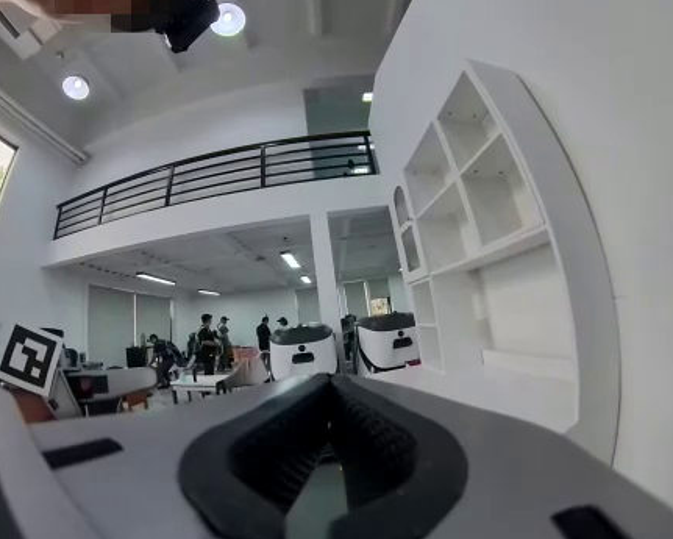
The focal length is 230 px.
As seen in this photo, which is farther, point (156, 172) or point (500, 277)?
point (156, 172)

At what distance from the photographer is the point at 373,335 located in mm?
1816

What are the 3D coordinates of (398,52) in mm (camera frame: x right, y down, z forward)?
(523, -1793, 1489)

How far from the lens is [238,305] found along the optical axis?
5387 millimetres

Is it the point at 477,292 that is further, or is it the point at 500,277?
the point at 477,292

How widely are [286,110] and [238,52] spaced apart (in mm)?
1716

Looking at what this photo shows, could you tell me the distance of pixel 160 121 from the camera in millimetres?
3096

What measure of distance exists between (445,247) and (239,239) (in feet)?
11.041

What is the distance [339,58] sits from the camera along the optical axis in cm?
319.3

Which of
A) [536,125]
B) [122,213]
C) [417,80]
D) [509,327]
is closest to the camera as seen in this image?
[536,125]

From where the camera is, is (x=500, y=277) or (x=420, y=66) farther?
(x=420, y=66)

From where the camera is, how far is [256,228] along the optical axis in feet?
11.176

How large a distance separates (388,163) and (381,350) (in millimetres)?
1936

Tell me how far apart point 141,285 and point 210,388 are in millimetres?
4202

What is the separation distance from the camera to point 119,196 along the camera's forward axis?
2.921 m

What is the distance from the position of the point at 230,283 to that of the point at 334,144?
12.990ft

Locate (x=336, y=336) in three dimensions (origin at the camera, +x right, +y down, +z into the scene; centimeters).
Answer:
(0.0, 72.0, 247.0)

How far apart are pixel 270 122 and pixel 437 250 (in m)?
3.350

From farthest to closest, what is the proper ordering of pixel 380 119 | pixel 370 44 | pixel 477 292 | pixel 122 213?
pixel 370 44, pixel 122 213, pixel 380 119, pixel 477 292

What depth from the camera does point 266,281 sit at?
5.547 m

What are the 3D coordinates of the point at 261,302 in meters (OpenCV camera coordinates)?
(-1.779, 0.784, 5.422)

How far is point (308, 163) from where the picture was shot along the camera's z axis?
3.030 m

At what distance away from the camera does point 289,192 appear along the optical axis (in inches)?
106.71
